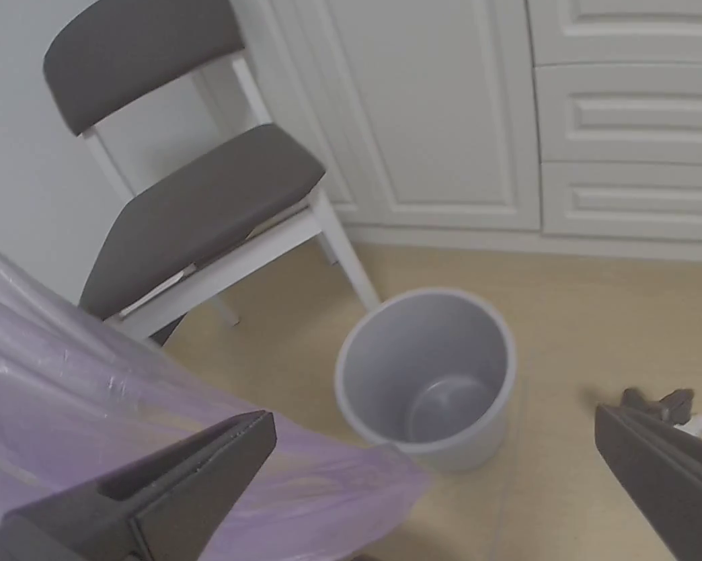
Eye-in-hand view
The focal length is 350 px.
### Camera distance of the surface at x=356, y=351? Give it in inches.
I'd say 19.4 in.

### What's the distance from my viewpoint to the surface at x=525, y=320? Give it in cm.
64.5 cm from the camera.

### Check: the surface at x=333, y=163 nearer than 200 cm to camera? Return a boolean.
True

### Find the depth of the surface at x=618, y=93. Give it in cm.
About 38.7 cm.

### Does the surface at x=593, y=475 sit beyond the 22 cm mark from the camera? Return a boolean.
True

